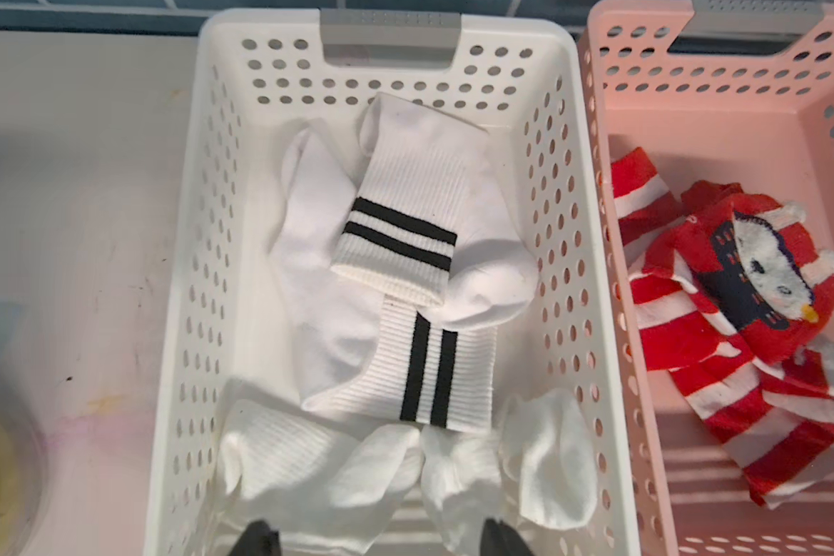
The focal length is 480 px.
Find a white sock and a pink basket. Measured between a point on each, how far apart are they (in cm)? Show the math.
White sock: pixel (327, 484), depth ≈ 26.5 cm
Pink basket: pixel (831, 125), depth ≈ 33.8 cm
Gap across the image ≈ 40.4 cm
Depth gap = 33.8 - 26.5 = 7.3 cm
Straight-line distance = sqrt(gap across the image^2 + depth gap^2) = sqrt(40.4^2 + 7.3^2) = 41.1 cm
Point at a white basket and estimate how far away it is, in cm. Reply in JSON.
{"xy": [270, 83], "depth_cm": 30.8}
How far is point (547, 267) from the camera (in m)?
0.294
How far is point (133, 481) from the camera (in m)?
0.280
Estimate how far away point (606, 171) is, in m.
0.255
